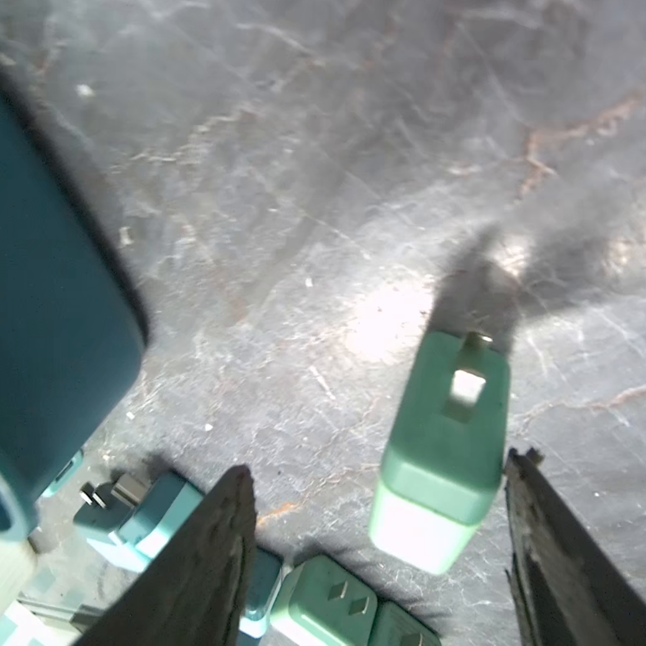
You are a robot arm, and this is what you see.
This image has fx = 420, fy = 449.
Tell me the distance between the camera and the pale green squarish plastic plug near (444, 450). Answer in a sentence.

The distance from the camera to the pale green squarish plastic plug near (444, 450) is 9.7 cm.

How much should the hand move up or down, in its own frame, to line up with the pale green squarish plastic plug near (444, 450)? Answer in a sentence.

In the wrist view, the vertical jog that puts the tool tip in line with the pale green squarish plastic plug near (444, 450) is 0.9 cm up.

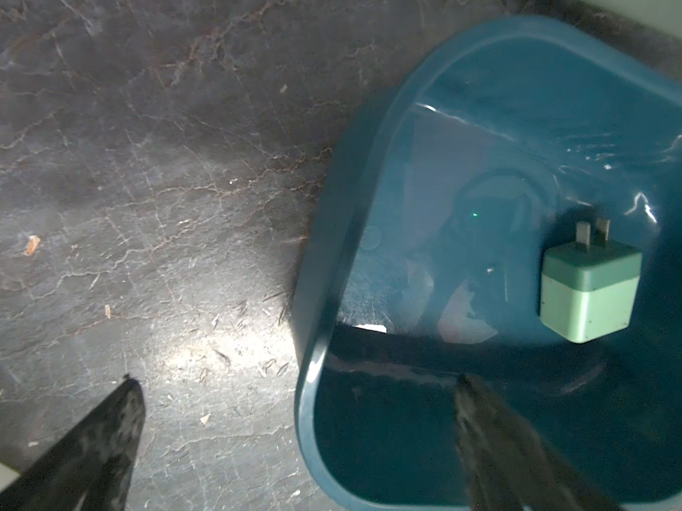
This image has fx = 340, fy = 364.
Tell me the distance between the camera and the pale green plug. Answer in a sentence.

The distance from the camera to the pale green plug is 17.6 cm.

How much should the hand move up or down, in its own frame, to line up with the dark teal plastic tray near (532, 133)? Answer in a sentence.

In the wrist view, the vertical jog that puts the tool tip in line with the dark teal plastic tray is 4.7 cm up.

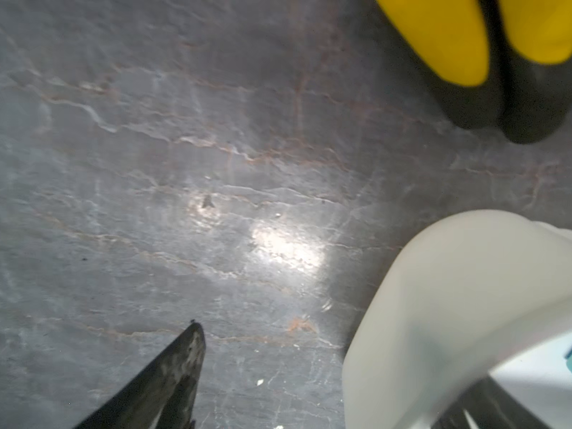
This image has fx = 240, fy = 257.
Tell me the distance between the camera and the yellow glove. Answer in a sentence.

The distance from the camera to the yellow glove is 7.0 cm.

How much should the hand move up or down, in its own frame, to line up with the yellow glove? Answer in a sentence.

In the wrist view, the vertical jog that puts the tool tip in line with the yellow glove is 9.4 cm up.

